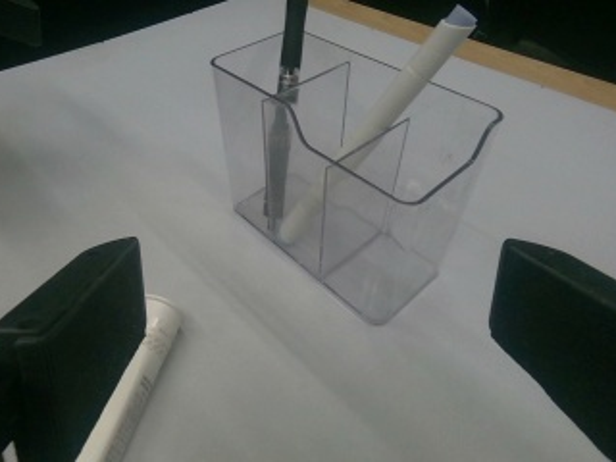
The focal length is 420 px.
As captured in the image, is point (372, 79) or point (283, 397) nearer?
point (283, 397)

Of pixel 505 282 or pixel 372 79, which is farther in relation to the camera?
pixel 372 79

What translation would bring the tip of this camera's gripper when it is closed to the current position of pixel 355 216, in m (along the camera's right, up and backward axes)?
(0.021, 0.013, -0.071)

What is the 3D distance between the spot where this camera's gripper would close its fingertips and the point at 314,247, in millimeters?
111

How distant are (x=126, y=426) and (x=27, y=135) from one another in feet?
0.924

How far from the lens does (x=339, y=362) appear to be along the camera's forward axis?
0.207 m

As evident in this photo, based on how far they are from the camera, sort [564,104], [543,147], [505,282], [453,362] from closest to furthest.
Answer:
[505,282]
[453,362]
[543,147]
[564,104]

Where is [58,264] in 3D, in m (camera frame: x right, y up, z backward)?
(-0.151, -0.020, -0.241)

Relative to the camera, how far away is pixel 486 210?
0.288 meters

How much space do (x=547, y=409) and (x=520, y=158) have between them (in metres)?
0.195

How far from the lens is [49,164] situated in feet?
1.007

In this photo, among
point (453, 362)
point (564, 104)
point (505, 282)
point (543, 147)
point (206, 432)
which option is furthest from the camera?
point (564, 104)

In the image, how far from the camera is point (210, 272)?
0.242m

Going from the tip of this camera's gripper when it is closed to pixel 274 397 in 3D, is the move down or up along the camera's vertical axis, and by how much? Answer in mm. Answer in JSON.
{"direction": "down", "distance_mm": 71}

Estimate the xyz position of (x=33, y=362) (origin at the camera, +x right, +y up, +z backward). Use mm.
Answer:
(-38, -18, -54)

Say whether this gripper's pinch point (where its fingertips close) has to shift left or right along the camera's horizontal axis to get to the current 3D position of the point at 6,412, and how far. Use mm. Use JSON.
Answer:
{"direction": "left", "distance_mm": 39}

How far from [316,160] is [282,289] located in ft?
0.278

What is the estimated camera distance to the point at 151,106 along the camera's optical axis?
36.9 cm

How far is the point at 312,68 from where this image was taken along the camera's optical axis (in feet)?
0.775

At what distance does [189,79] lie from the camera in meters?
0.407

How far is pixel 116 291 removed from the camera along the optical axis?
0.076 m

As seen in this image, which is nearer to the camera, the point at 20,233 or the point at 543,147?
the point at 20,233

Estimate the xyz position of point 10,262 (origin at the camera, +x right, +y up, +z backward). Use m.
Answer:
(-0.182, -0.019, -0.240)

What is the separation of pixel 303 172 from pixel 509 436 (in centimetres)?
14.6

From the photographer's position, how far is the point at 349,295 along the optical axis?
0.733 feet

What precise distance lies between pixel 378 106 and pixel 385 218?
61 mm
